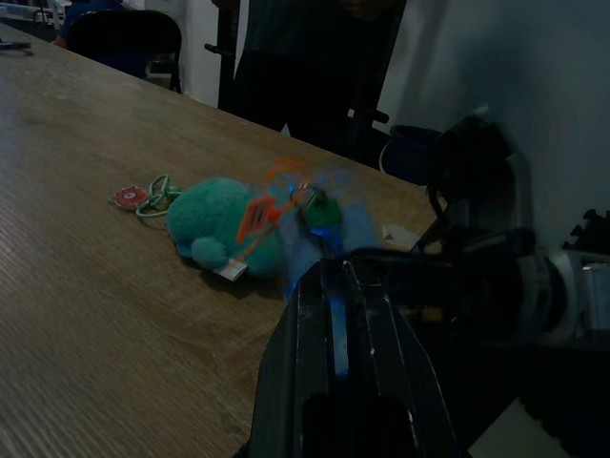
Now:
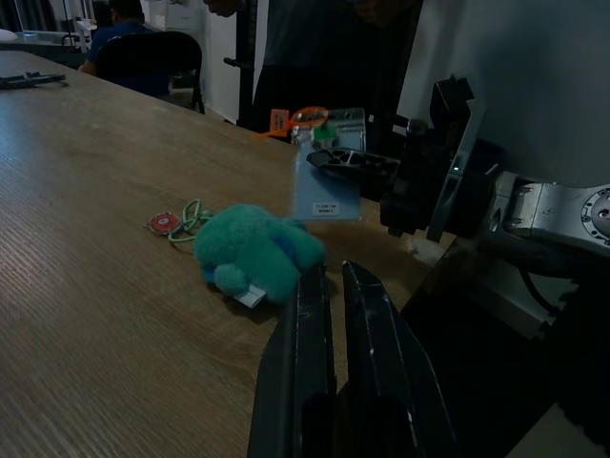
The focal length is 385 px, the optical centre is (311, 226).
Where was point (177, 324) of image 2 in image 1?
[135, 300]
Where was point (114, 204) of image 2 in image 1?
[75, 176]
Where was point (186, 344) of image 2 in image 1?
[143, 321]
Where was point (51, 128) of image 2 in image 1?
[10, 95]
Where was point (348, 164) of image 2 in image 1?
moved
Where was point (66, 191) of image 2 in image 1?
[21, 159]
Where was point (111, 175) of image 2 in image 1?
[73, 146]
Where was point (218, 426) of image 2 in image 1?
[173, 406]
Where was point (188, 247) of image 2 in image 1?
[154, 222]
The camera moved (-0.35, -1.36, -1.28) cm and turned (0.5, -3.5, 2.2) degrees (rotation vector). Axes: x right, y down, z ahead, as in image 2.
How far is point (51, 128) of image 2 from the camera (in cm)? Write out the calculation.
Same point in image 1: (10, 95)
Lens distortion: too large to triangulate
Depth by eye ≈ 51.4 cm
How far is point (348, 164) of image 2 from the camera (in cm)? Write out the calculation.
Same point in image 1: it moved, so can't triangulate
Depth by eye ≈ 29.3 cm
